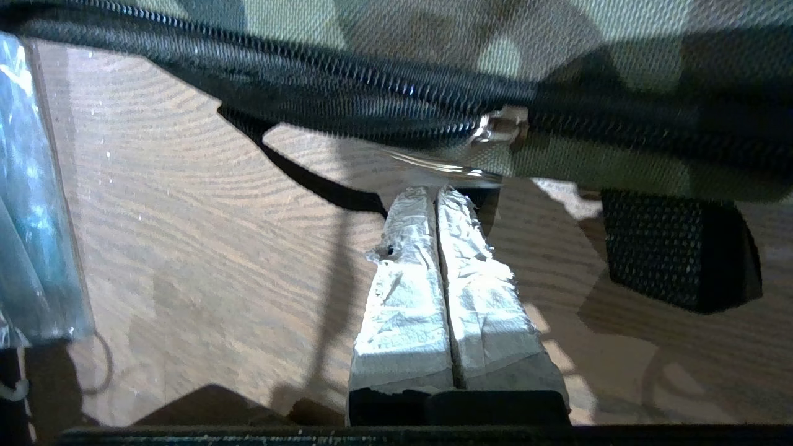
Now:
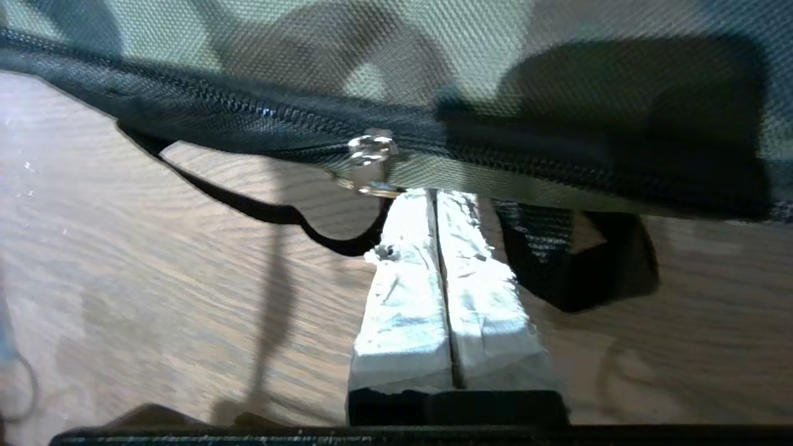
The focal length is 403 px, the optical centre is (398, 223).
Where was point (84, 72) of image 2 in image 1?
[204, 52]
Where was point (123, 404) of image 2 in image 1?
[188, 383]
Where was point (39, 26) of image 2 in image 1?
[167, 4]
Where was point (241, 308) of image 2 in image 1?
[304, 296]
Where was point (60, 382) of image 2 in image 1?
[131, 359]
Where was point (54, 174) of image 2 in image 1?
[132, 163]
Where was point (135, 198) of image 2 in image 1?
[205, 186]
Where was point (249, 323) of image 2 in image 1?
[311, 310]
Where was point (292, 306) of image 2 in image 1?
[354, 295]
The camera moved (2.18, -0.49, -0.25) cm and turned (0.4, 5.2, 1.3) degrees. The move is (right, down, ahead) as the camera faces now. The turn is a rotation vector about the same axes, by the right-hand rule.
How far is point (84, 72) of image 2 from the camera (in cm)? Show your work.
Match in image 1: (204, 52)
Lens distortion: small
Without the rotation = (204, 52) rotated by (-0.4, -5.2, -1.3) degrees = (153, 52)
Shift in x = 153 − 84 = 69 px
Pixels from centre = 153 − 398 = -245 px
Depth = (focal length × move right − pixels from centre × move ahead) ÷ shift = (403 × 2.18 − (-245) × (-0.25)) ÷ 69 = (878.54 − 61.25) ÷ 69 = 817.29 ÷ 69 = 11.8 cm
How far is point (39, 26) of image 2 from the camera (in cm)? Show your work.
Match in image 1: (167, 4)
Lens distortion: small
Without the rotation = (167, 4) rotated by (-0.4, -5.2, -1.3) degrees = (111, 1)
Shift in x = 111 − 39 = 72 px
Pixels from centre = 111 − 398 = -287 px
Depth = (focal length × move right − pixels from centre × move ahead) ÷ shift = (403 × 2.18 − (-287) × (-0.25)) ÷ 72 = (878.54 − 71.75) ÷ 72 = 806.79 ÷ 72 = 11.2 cm
